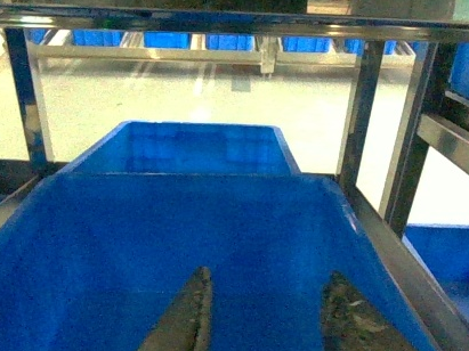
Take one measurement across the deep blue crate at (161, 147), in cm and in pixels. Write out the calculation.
Physical span ≈ 34.0 cm
Edge pixels: (92, 147), (288, 148)
Span in pixels = √((288 − 92)² + (148 − 147)²) = 196 px
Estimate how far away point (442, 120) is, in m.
0.81
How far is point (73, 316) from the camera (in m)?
0.54
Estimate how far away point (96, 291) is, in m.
0.57
